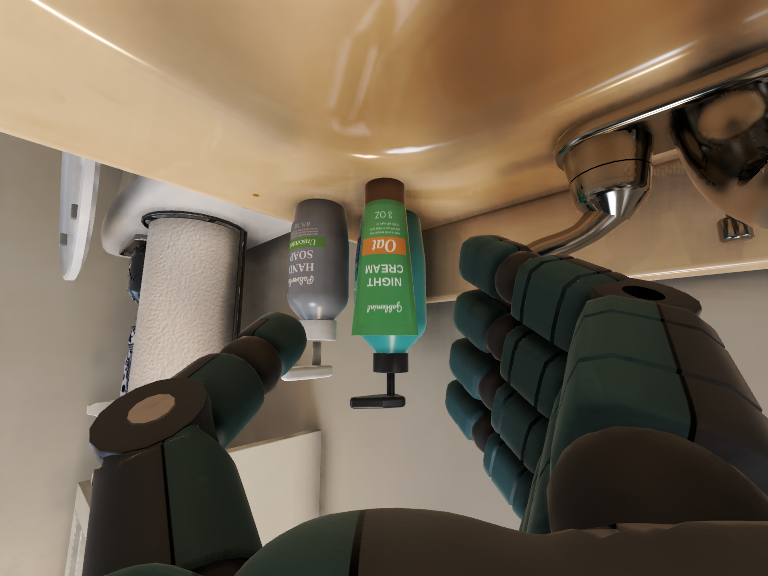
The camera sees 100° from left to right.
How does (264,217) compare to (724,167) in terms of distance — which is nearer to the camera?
(724,167)

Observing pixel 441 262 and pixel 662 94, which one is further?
pixel 441 262

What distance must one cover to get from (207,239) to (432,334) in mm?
365

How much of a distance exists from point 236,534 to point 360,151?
223 millimetres

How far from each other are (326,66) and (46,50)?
135mm

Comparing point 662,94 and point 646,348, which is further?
point 662,94

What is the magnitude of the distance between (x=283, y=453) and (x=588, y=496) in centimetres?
45.8

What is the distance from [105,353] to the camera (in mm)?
816

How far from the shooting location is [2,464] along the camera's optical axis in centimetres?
67.5

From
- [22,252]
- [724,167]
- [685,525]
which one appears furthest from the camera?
[22,252]

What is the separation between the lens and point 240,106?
0.187 meters

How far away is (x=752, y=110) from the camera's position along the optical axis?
0.146 m

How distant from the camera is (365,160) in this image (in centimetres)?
23.9

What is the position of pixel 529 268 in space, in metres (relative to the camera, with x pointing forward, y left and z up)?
(0.113, -0.051, 0.007)

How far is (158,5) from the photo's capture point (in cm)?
15.0

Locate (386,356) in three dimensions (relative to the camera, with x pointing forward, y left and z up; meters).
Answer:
(0.302, -0.002, -0.064)

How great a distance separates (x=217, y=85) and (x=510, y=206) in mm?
249

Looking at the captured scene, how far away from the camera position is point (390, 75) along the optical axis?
219mm

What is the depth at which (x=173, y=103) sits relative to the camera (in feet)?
0.584

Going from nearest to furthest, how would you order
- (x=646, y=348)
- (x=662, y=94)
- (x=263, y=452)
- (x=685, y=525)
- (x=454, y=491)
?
1. (x=685, y=525)
2. (x=646, y=348)
3. (x=662, y=94)
4. (x=454, y=491)
5. (x=263, y=452)

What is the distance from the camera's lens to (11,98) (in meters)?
0.174

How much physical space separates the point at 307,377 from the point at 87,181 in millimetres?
380

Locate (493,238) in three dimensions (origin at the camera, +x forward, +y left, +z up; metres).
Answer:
(0.144, -0.049, 0.022)
